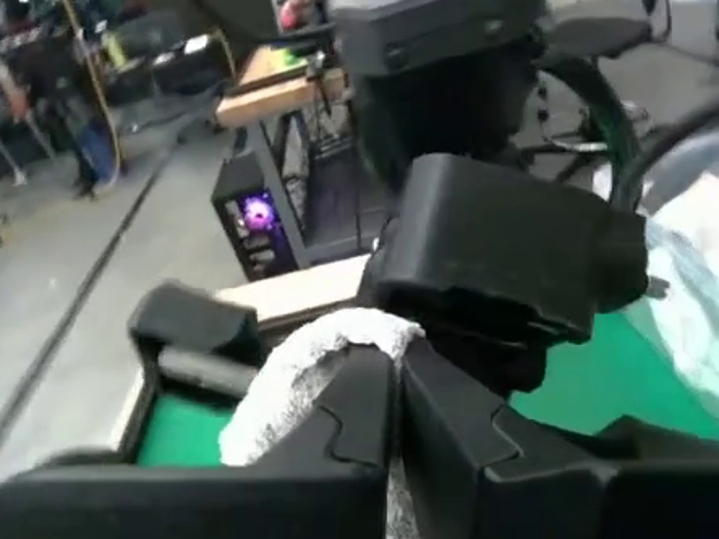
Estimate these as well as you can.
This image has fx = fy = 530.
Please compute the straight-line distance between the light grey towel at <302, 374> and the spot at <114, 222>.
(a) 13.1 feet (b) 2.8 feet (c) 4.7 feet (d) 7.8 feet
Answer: (a) 13.1 feet
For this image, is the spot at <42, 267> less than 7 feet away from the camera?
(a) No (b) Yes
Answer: (a) No
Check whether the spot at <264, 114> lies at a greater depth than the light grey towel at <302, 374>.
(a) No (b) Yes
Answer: (b) Yes
